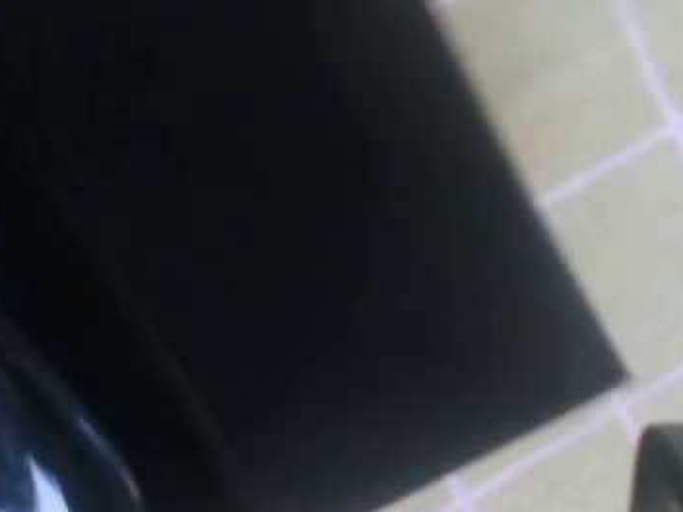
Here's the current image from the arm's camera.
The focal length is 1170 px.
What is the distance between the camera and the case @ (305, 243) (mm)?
Depth: 193 mm.
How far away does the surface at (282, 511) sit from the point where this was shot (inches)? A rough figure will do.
8 in.
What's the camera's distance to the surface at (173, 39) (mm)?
185 mm.
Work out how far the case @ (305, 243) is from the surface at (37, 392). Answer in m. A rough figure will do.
The distance is about 0.05 m.
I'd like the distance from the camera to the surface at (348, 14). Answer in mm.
Looks like 191 mm.
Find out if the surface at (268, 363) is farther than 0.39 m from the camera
nope
